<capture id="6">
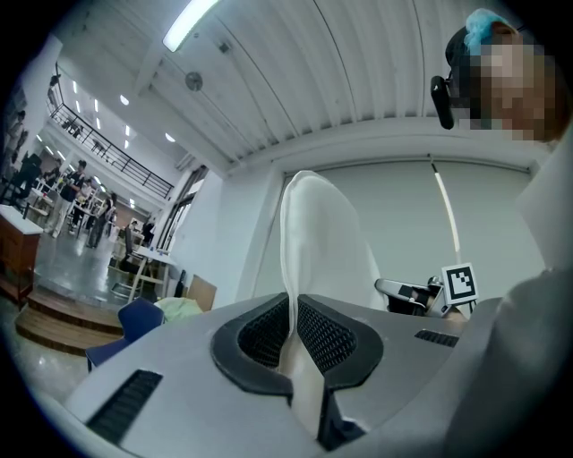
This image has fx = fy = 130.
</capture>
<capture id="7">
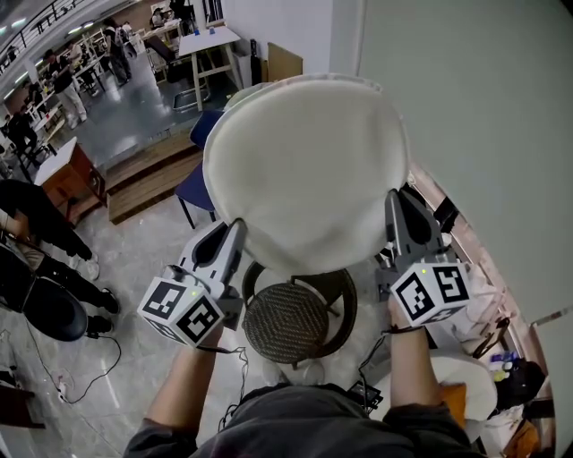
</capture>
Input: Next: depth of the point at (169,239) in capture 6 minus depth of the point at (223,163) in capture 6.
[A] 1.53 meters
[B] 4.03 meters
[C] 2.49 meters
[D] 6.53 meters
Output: A
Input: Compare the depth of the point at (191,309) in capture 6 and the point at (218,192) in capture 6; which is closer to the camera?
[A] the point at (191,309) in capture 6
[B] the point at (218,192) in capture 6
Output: A
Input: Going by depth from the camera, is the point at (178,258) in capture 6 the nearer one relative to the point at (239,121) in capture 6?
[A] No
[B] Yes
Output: A
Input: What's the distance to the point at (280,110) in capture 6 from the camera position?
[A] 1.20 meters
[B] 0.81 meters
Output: A
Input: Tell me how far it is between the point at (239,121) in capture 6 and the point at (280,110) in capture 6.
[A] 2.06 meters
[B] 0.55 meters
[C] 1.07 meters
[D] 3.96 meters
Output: B
